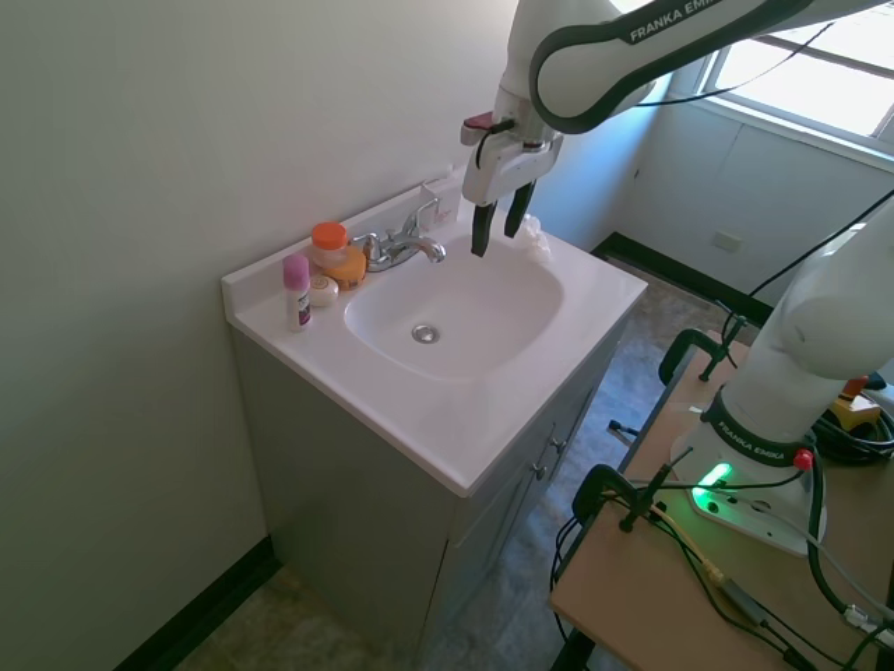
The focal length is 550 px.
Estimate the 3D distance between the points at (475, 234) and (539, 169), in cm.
13.1
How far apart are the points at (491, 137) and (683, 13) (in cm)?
24.1
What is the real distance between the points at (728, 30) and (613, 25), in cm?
9.9
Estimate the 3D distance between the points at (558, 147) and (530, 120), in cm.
13.4
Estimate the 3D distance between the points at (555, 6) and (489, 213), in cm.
24.8
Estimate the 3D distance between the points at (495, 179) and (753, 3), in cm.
31.3
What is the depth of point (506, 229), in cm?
85.9
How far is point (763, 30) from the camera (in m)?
0.48
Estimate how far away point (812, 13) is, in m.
0.47
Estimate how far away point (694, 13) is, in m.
0.48
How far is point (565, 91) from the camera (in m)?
0.54
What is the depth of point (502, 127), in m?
0.67
